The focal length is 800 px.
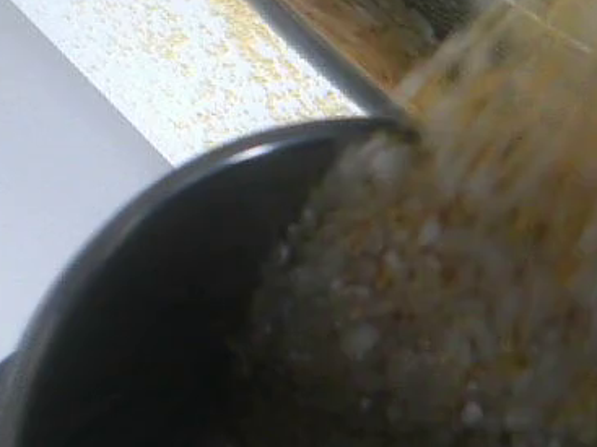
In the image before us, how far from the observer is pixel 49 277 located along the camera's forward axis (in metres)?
0.910

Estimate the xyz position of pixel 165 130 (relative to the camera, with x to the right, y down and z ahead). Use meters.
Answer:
(-0.076, -0.053, 0.460)

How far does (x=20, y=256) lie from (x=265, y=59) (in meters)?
0.667

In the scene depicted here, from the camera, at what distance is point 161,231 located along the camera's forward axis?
88 millimetres

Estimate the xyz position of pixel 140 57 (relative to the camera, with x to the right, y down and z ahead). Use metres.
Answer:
(-0.076, -0.080, 0.385)

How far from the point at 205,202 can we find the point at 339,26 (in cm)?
7.6

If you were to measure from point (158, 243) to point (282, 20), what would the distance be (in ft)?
0.245

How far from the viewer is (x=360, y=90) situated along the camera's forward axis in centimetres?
15.5

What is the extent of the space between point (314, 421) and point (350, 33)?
0.090m

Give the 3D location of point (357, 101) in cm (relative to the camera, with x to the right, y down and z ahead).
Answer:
(1.2, -2.4, 15.7)

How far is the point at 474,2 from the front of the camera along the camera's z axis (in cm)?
15.9

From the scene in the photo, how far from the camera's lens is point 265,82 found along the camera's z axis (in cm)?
31.3

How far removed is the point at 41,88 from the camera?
0.881 m

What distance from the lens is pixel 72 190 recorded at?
35.93 inches

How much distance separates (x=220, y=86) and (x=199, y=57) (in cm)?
1.8

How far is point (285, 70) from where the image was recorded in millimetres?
293

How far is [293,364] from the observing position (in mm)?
92
